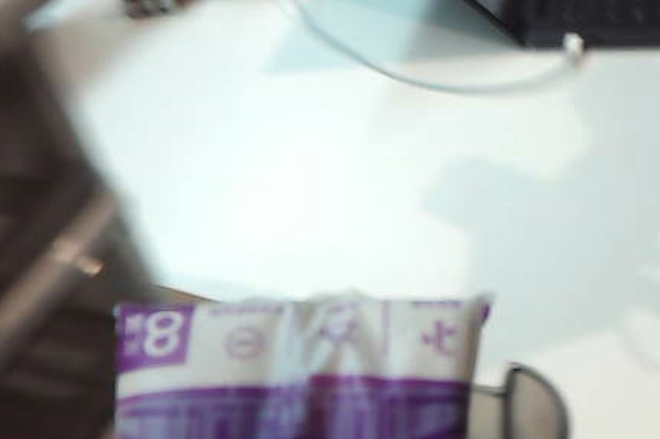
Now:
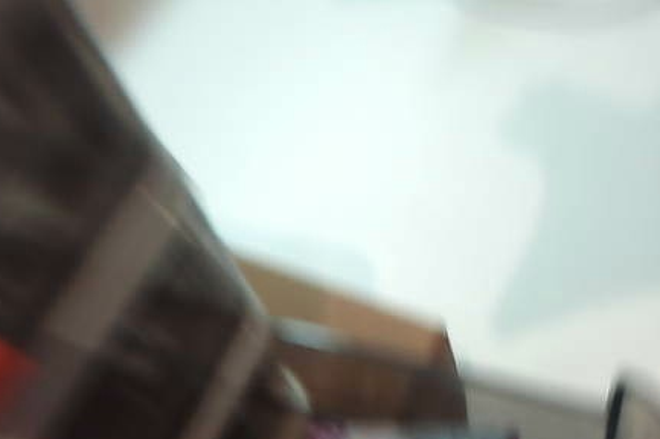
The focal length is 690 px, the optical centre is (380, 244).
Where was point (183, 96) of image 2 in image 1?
[125, 157]
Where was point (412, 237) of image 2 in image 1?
[344, 286]
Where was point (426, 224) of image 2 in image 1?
[357, 275]
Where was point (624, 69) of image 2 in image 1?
[534, 143]
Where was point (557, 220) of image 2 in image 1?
[477, 271]
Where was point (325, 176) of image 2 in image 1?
[262, 231]
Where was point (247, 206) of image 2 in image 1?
[186, 258]
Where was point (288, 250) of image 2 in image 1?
[225, 299]
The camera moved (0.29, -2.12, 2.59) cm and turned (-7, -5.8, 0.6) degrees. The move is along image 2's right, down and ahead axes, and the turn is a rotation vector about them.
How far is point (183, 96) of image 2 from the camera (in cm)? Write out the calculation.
In image 1: (125, 157)
Lens distortion: small
Without the rotation = (125, 157) rotated by (7, 5.8, -0.6) degrees = (196, 76)
Shift in y = 76 − 96 = -20 px
Pixels from centre = 76 − 244 = -168 px
Depth = (focal length × move down − pixels from centre × move ahead) ÷ shift = (690 × (-2.12) − (-168) × 2.59) ÷ (-20) = (-1462.8 − (-435.12)) ÷ (-20) = -1027.68 ÷ (-20) = 51.4 cm
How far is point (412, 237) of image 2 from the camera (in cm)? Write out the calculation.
In image 1: (344, 286)
Lens distortion: small
Without the rotation = (344, 286) rotated by (7, 5.8, -0.6) degrees = (414, 202)
Shift in y = 202 − 237 = -35 px
Pixels from centre = 202 − 244 = -42 px
Depth = (focal length × move down − pixels from centre × move ahead) ÷ shift = (690 × (-2.12) − (-42) × 2.59) ÷ (-35) = (-1462.8 − (-108.78)) ÷ (-35) = -1354.02 ÷ (-35) = 38.7 cm
